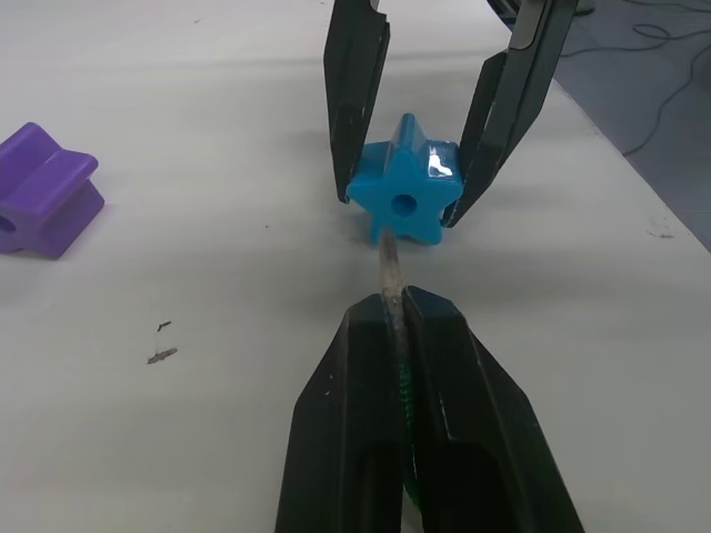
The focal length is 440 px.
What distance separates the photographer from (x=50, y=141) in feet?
0.451

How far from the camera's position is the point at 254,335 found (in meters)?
0.116

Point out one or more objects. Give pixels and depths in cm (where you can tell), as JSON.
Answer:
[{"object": "lace", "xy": [391, 272]}, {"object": "blue block", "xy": [404, 195], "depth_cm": 13.2}]

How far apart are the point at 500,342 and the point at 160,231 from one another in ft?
0.369

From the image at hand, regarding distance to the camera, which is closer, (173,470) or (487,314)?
(173,470)

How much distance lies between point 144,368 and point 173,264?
0.036 metres

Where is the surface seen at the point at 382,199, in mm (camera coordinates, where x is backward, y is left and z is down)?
(-128, -8, -19)

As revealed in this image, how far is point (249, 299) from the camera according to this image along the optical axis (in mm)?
125

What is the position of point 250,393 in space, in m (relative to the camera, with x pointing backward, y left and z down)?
(-0.105, 0.025, 0.031)

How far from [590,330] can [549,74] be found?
7.0 centimetres

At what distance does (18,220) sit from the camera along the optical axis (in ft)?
0.422

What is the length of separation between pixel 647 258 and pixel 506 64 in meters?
0.074

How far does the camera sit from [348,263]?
0.133 m

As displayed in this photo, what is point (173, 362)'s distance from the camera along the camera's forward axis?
111 millimetres

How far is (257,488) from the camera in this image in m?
0.090

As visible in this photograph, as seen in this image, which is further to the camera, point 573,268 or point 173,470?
point 573,268

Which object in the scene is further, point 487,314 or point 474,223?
point 474,223

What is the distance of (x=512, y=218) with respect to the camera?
5.80 inches
